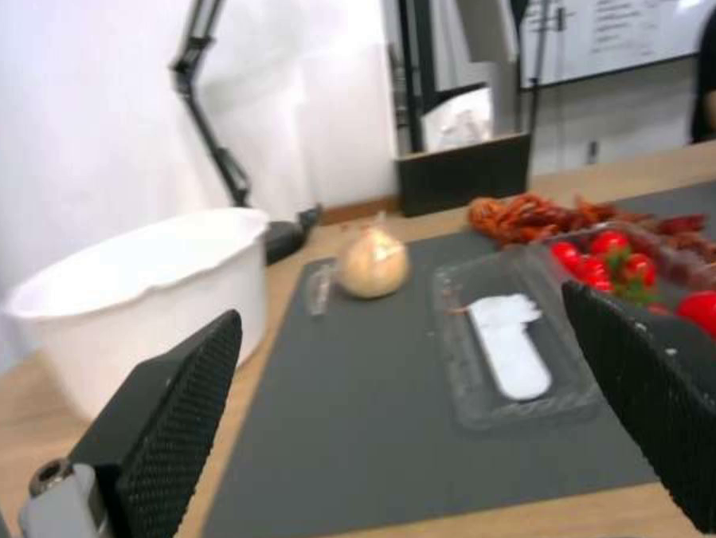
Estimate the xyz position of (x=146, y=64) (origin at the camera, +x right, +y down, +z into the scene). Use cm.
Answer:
(-41.3, -30.1, 76.5)

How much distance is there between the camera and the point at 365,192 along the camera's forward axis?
2.475ft

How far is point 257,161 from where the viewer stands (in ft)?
2.61

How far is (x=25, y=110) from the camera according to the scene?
799mm

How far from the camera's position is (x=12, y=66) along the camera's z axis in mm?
780

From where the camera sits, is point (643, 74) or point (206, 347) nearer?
point (206, 347)

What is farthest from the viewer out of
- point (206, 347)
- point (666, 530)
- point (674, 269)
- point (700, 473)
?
point (674, 269)

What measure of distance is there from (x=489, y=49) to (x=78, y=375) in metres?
1.35

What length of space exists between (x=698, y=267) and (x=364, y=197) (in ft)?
1.77

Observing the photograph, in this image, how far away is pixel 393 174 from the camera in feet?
2.44

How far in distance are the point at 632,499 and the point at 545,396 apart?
2.71 inches

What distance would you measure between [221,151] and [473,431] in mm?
572

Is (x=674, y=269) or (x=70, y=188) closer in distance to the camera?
(x=674, y=269)

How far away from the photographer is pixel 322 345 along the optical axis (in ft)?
1.24

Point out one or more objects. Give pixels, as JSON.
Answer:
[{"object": "white round bowl", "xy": [136, 296]}, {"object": "clear plastic tray", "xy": [507, 359]}, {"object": "clear bag", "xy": [373, 261]}]

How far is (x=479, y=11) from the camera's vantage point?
1.29m

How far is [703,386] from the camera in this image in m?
0.07

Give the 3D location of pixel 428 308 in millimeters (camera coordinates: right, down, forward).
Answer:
(72, 30, 395)
